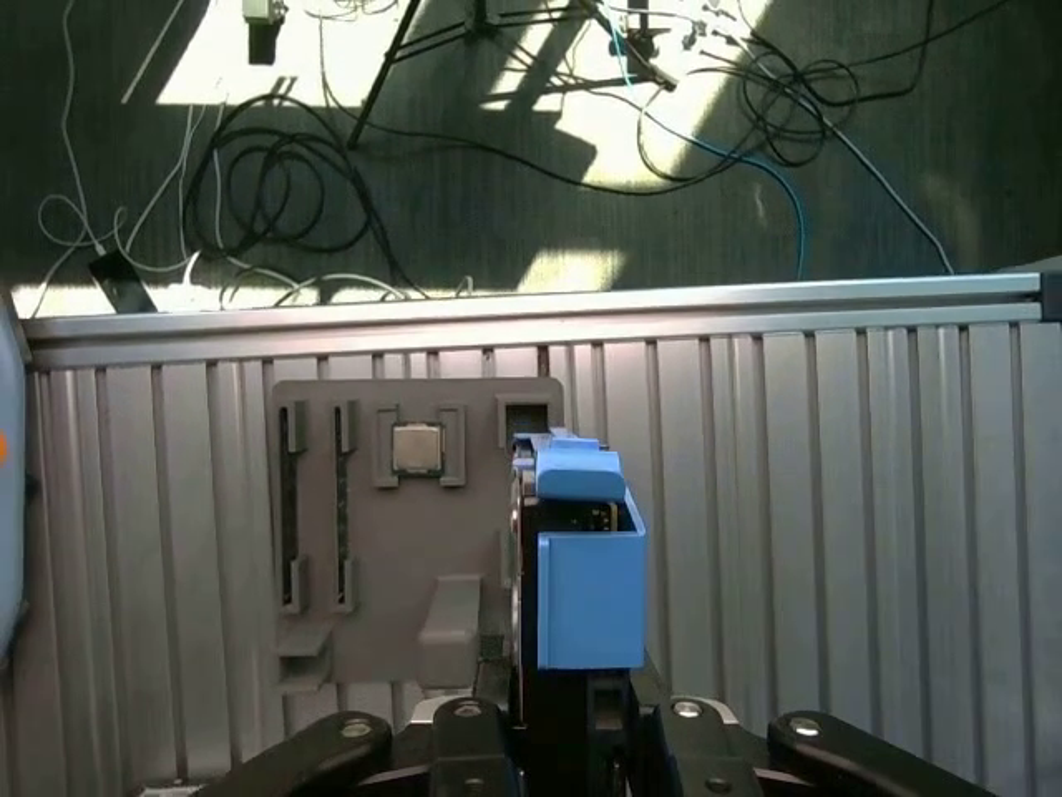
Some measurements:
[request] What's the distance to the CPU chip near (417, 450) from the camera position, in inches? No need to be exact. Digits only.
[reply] 18
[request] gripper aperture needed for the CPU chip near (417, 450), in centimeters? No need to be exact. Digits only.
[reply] 3
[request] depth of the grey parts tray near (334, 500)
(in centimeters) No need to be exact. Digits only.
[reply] 45
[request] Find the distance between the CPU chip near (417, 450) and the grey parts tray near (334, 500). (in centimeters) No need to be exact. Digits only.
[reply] 7
